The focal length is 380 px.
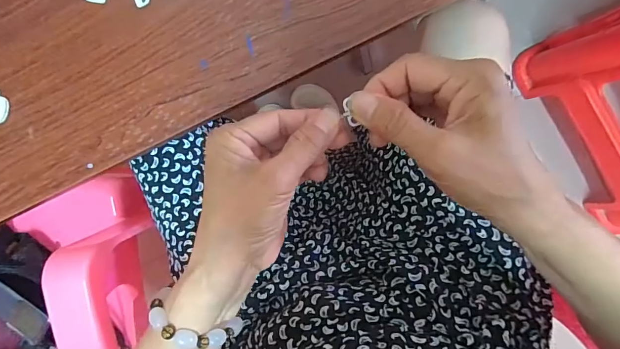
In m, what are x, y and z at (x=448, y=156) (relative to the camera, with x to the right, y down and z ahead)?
(0.072, -0.010, 0.208)

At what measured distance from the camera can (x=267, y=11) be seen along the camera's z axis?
0.978ft

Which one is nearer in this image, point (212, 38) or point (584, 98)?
point (212, 38)

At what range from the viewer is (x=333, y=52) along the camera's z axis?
0.969 ft

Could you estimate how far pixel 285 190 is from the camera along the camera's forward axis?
0.716ft

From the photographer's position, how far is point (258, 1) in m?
0.297

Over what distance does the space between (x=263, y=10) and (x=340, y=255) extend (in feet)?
0.911

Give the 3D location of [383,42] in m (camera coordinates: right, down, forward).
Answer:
(0.140, -0.259, 0.761)

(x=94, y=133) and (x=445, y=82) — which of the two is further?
(x=94, y=133)

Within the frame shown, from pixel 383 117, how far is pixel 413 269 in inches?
8.08

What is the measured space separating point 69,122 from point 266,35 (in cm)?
18.0

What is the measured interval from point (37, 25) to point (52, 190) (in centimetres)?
14.1

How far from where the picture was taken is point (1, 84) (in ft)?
0.999

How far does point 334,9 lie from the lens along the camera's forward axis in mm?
294

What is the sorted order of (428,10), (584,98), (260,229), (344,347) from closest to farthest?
(260,229)
(428,10)
(344,347)
(584,98)

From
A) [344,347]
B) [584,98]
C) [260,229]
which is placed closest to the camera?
[260,229]

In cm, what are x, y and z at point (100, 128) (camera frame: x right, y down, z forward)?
(-17.6, -3.9, 30.5)

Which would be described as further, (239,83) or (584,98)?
(584,98)

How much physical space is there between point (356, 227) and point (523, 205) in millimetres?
266

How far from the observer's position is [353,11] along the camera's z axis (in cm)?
29.3

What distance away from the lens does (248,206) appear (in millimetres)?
209

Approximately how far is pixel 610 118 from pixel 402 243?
1.557 feet

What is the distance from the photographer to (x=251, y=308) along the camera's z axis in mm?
406
